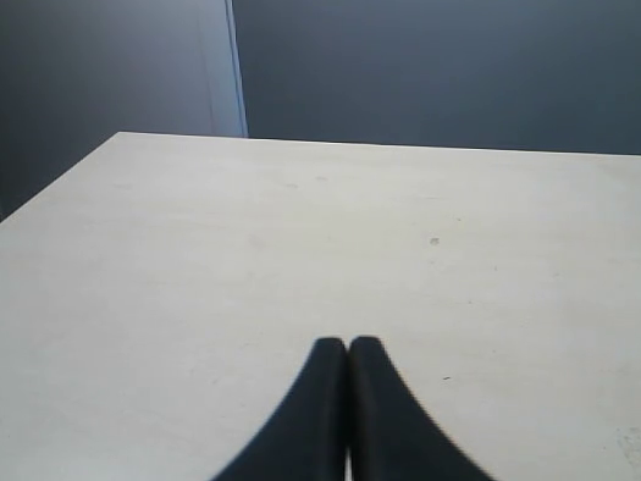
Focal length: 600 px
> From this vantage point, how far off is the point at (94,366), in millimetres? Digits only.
418
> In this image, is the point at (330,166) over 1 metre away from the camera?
No.
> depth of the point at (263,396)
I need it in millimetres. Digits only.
386
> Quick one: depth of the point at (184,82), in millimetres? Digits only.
1108
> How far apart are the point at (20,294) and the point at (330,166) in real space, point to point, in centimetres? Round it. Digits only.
34
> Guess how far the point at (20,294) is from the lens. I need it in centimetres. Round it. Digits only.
49
